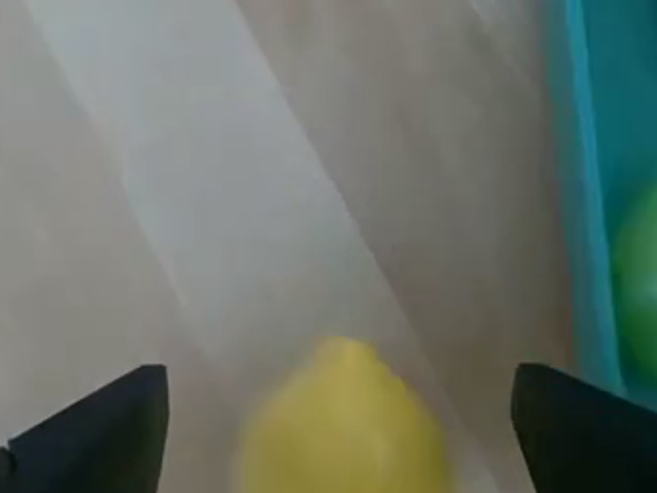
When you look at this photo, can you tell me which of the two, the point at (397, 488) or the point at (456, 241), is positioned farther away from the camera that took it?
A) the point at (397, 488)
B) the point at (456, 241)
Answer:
B) the point at (456, 241)
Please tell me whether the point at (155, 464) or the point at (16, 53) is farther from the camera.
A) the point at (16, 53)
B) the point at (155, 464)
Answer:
A) the point at (16, 53)
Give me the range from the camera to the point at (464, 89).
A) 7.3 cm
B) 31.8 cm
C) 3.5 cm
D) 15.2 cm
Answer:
D) 15.2 cm
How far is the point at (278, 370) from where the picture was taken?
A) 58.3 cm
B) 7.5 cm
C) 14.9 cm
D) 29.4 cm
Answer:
C) 14.9 cm
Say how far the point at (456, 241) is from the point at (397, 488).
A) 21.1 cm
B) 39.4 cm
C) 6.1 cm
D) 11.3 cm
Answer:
C) 6.1 cm
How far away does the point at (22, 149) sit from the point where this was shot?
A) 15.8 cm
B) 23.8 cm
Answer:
A) 15.8 cm
